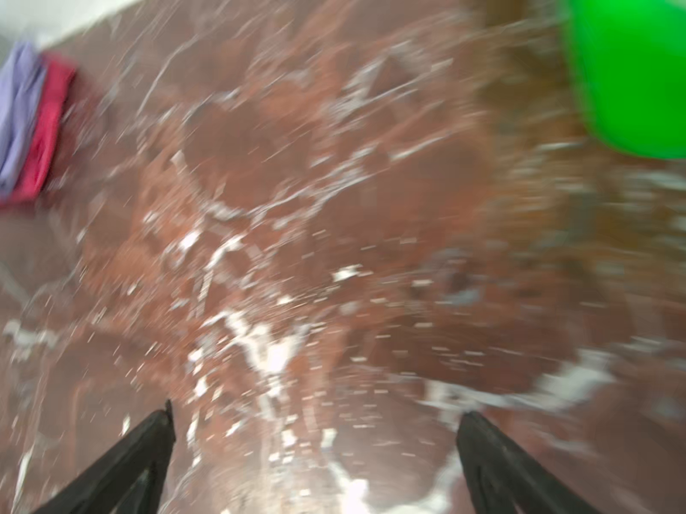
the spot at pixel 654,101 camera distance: 13.5 cm
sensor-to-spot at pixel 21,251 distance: 34.6 cm
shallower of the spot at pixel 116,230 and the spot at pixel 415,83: the spot at pixel 415,83
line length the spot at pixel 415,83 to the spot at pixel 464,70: 3.4 cm
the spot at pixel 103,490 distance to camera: 5.9 cm
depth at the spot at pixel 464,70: 22.5 cm
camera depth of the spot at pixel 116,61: 39.0 cm
